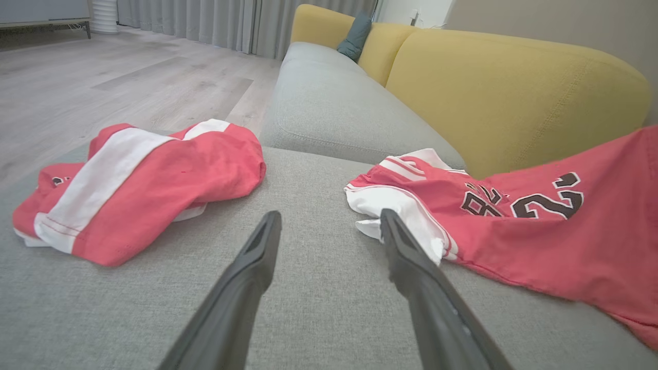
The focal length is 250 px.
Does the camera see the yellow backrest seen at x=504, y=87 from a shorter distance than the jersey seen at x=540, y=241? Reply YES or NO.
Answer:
NO.
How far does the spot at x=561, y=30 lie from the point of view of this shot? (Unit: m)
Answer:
0.836m.
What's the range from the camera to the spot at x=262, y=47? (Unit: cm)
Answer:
319.5cm.
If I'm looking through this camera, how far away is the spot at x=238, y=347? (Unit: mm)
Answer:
60mm.
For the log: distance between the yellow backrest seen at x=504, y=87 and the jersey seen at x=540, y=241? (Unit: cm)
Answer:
58.0cm.
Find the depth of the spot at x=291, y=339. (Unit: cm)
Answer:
16.4cm.
